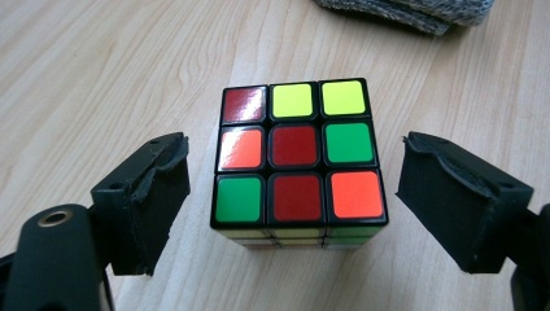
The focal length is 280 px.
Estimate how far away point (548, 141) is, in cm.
14.3
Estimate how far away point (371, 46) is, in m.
0.18
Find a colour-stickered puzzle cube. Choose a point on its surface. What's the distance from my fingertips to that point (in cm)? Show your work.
Where the fingertips would meet: at (300, 160), depth: about 11.2 cm
Colour-stickered puzzle cube: at (298, 197), depth: about 8.8 cm
Ahead = object depth - fingertip depth = 8.8 - 11.2 = -2.4 cm
Right of the fingertips: about -0.2 cm
Down from the fingertips: about 1.1 cm
Distance = sqrt(ahead^2 + right^2 + down^2) = sqrt((-2.4)^2 + (-0.2)^2 + 1.1^2) = 2.6 cm
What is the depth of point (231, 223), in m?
0.09
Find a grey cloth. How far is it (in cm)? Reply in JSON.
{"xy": [430, 16], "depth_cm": 17.1}
